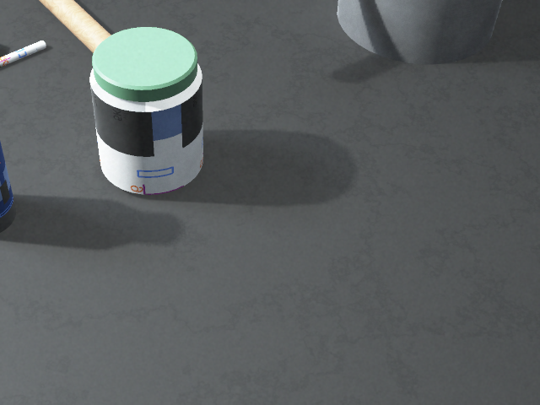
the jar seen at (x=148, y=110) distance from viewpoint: 65.8 cm
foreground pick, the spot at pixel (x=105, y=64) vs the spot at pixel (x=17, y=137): the spot at pixel (x=105, y=64)
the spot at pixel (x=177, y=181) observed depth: 72.0 cm
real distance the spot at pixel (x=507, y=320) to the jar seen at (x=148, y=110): 31.1 cm
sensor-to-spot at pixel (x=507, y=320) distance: 65.2 cm
